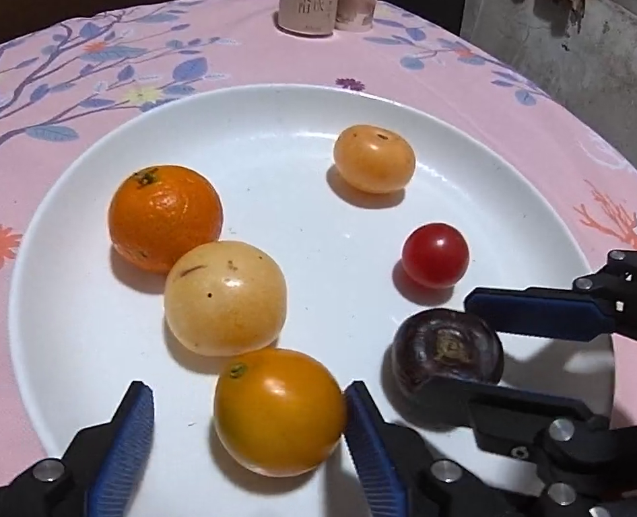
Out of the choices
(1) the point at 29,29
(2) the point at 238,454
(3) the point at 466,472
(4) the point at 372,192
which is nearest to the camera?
(3) the point at 466,472

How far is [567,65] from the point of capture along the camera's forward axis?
1217 mm

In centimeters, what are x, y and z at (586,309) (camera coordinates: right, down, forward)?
(9.7, 1.6, 12.5)

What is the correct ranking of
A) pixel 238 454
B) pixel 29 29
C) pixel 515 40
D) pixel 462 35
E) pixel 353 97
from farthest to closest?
pixel 462 35 > pixel 515 40 > pixel 29 29 > pixel 353 97 > pixel 238 454

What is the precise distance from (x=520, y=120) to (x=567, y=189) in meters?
0.099

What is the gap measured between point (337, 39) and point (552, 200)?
0.294 meters

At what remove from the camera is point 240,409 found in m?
0.099

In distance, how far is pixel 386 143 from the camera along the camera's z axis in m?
0.208

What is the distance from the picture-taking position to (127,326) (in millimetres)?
146

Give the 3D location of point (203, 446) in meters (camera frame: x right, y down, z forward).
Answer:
(-0.036, 0.062, 0.122)

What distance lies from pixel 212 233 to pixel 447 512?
0.418 feet

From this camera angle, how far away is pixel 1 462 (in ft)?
0.339

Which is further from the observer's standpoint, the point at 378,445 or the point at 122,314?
the point at 122,314

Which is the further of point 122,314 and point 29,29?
point 29,29

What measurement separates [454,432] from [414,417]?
18 millimetres

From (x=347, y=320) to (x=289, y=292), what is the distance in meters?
0.026

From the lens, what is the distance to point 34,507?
52 millimetres

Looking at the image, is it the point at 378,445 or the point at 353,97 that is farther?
the point at 353,97

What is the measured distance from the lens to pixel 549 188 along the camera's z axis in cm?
28.8

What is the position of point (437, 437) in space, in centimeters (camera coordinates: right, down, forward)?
(4.6, 6.5, 14.0)

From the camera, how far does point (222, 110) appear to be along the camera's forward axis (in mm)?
221

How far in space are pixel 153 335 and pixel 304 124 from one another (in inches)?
6.14

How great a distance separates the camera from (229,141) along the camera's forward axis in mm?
222
